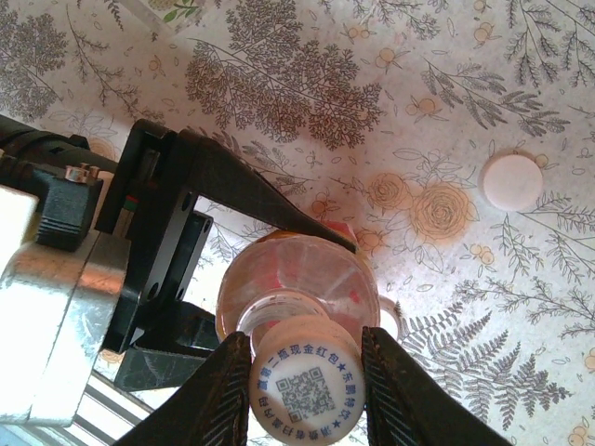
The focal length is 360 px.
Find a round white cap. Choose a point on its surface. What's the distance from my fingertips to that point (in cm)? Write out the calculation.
Where the fingertips would meet: at (306, 347), depth ≈ 9.6 cm
Round white cap: at (513, 180), depth ≈ 24.6 cm
Ahead = object depth - fingertip depth = 24.6 - 9.6 = 15.0 cm
Right of the fingertips ≈ 14.5 cm
Down from the fingertips ≈ -6.3 cm
Straight-line distance = √(ahead² + right² + down²) = √(15.0² + 14.5² + (-6.3)²) = 21.8 cm
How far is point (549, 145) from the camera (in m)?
0.25
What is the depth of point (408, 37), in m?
0.26
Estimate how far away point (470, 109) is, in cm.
25.7
